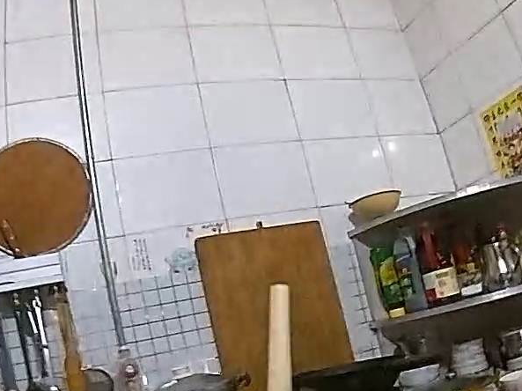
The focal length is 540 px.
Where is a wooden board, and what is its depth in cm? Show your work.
Position in the image: (246, 261)
Opposite edges: (211, 320), (337, 291)
Apparent span = √((337 - 211)² + (320 - 291)²) = 129 px
True span ≈ 41.9 cm
Depth = focal length · true span / apparent span = 540 · 41.9 / 129 = 175.4 cm
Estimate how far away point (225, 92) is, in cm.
180.4
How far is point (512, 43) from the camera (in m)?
1.619
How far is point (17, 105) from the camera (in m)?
1.546
